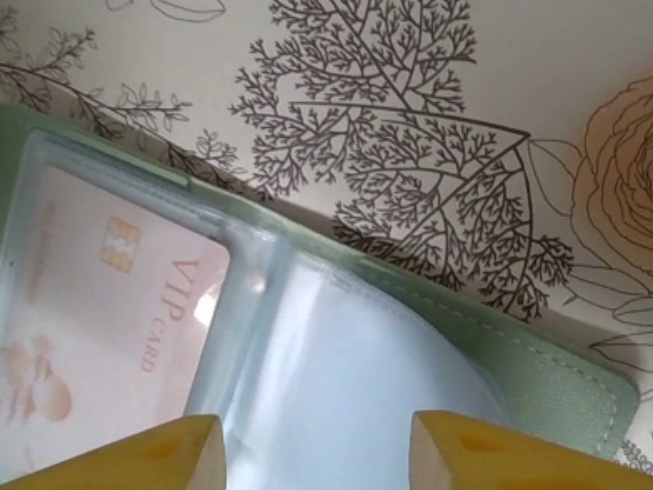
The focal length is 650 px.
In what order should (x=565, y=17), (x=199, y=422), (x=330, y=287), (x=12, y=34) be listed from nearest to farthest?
1. (x=199, y=422)
2. (x=565, y=17)
3. (x=330, y=287)
4. (x=12, y=34)

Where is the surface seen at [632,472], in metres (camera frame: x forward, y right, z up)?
(0.074, 0.033, -0.025)

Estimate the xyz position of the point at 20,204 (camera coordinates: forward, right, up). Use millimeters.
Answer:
(166, -79, 11)

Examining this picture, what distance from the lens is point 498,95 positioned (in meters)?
0.125

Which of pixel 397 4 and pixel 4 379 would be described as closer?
pixel 397 4

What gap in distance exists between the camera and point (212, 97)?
0.147m

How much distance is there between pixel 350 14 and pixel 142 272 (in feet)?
0.244

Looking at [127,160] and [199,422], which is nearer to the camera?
[199,422]

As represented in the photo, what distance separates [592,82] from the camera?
4.70 inches

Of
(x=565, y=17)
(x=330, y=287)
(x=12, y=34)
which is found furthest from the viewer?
(x=12, y=34)

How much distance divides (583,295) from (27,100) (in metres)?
0.142

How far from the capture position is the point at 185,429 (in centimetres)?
8.5

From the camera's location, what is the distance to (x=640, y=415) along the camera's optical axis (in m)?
0.126

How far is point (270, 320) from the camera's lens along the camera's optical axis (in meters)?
0.150

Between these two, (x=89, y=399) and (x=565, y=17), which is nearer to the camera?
(x=565, y=17)

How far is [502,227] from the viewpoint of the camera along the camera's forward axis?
5.09 inches

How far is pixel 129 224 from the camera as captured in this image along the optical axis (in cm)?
14.9

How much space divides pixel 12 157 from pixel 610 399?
15.2 cm

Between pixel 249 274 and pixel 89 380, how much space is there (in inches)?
1.99

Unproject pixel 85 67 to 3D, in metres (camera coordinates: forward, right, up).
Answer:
(0.158, -0.060, 0.044)

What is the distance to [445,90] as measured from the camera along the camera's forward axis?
129 millimetres

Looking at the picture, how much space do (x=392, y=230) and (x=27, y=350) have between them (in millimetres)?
100

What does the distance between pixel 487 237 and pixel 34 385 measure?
0.394 ft
